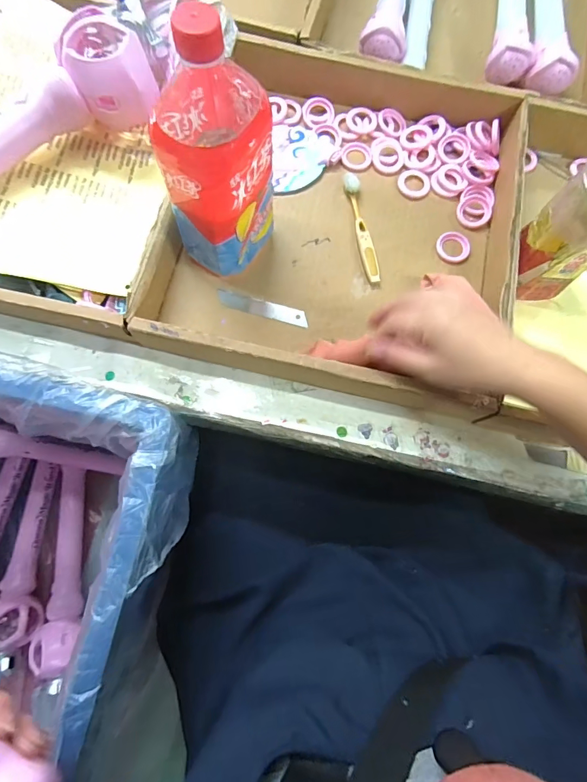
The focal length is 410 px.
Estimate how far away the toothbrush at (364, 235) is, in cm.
46.0
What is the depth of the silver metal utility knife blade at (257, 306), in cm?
43.4
